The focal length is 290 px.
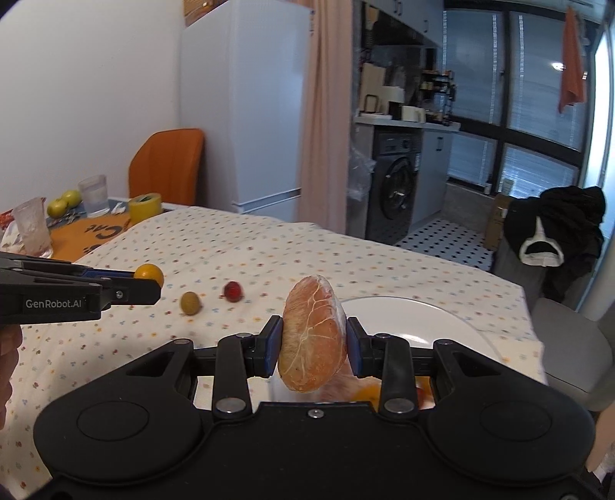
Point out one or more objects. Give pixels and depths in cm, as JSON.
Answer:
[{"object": "orange chair", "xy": [169, 165], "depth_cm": 107.1}, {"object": "olive-green fruit", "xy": [190, 302], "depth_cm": 30.7}, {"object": "dark red fruit", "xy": [233, 290], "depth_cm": 33.2}, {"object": "white plate", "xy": [404, 315], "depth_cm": 28.2}, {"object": "yellow tape roll", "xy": [145, 204], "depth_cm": 52.4}, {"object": "peeled pomelo segment", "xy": [312, 339], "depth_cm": 12.4}]

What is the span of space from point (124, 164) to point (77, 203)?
22.04 inches

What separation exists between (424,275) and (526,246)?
73.8 cm

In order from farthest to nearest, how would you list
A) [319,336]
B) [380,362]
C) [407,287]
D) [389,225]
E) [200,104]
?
[389,225]
[200,104]
[407,287]
[319,336]
[380,362]

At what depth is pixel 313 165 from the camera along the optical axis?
3.995 ft

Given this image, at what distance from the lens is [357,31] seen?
3.653 feet

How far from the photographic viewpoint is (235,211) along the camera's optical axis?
109.0 cm

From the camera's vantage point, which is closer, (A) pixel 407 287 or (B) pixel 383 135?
(A) pixel 407 287

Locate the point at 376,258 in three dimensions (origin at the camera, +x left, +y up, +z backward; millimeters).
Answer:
(-95, -6, -445)

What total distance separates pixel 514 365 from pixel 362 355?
26.2 centimetres

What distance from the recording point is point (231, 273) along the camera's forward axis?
394 millimetres

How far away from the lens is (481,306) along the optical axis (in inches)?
13.37

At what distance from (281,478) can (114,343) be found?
31.7 cm

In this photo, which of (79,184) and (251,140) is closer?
(79,184)

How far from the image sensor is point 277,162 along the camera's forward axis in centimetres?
112.5

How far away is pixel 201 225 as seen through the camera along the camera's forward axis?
0.53 m

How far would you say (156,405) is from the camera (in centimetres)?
5.0

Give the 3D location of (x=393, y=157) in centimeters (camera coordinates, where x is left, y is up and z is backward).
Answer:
(-47.7, 59.6, -165.6)
